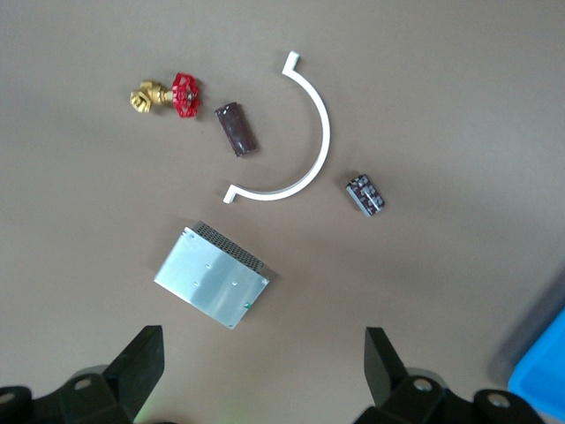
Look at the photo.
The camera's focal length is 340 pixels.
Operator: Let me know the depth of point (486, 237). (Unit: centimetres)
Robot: 45.0
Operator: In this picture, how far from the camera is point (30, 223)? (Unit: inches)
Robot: 19.7
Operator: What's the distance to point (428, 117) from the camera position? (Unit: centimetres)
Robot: 41.2
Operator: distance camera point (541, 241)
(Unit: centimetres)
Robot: 44.6
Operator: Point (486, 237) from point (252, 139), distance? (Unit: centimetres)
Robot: 33.5
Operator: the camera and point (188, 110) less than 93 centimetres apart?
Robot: Yep.
